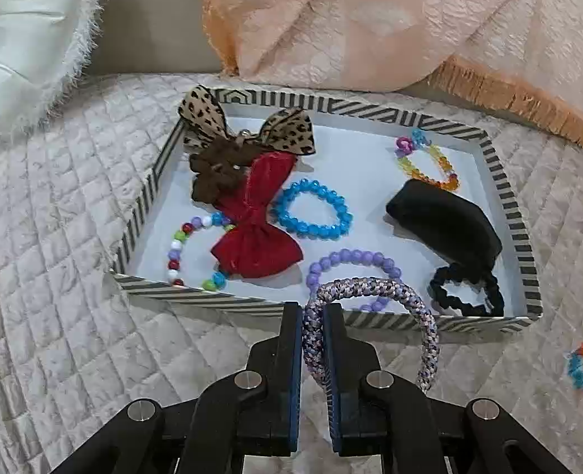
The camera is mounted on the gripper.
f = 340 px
Prompt: How much is the distance from the red bow near (x=257, y=231) to the leopard bow near (x=291, y=132)?
Response: 105 millimetres

Prompt: How far is the black scrunchie near (x=467, y=294) from where the picture was taken?
Response: 260 millimetres

Prompt: Could you work out the distance between the black pouch near (x=447, y=222) and the black scrunchie near (x=467, y=294)?
Response: 64 millimetres

Prompt: Where along the depth axis is the red bow near (x=257, y=231), counting from the camera?
Response: 260 millimetres

